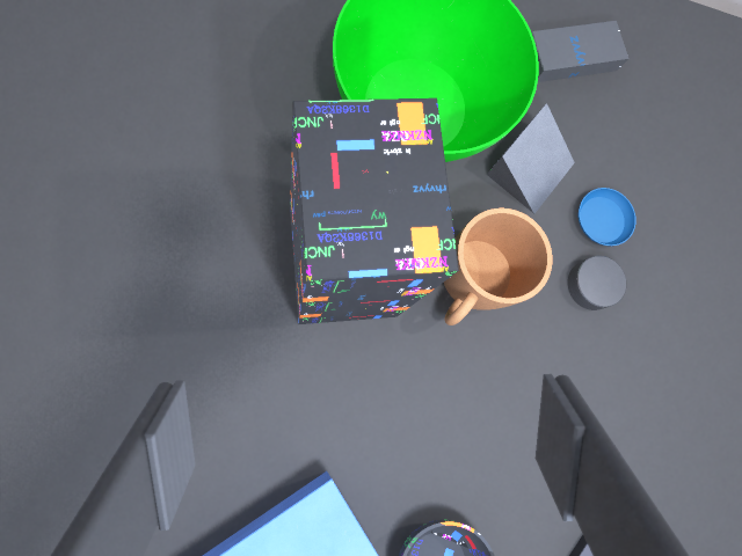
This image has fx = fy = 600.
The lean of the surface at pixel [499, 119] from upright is 23 degrees.
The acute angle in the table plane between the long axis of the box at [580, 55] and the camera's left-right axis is 13 degrees.
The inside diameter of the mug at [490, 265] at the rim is 7 cm.
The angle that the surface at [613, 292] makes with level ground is 0 degrees.
